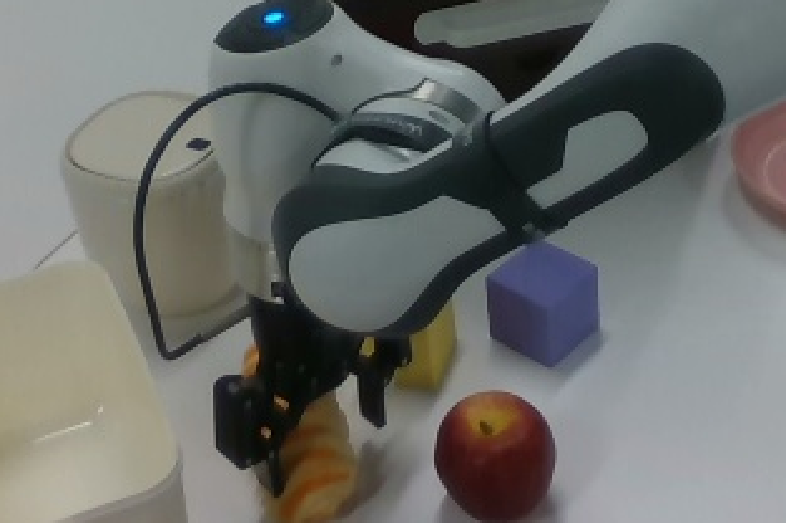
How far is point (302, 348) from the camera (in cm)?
95.0
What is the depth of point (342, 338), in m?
0.956
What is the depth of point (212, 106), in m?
0.871
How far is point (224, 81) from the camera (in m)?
0.852
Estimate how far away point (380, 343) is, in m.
1.060
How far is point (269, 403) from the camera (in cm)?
100.7
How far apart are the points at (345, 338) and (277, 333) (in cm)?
4.3
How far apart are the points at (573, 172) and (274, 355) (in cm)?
31.7
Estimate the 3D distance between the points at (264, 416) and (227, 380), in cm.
4.6
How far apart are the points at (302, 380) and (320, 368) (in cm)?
1.7
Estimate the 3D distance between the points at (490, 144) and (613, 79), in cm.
6.9
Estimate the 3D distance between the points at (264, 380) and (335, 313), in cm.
21.0
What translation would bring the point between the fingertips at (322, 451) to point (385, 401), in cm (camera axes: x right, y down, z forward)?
4.3, -3.2, 1.3
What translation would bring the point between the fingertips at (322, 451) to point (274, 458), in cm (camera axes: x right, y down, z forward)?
-2.9, -0.7, -5.1
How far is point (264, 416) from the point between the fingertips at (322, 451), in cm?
7.4
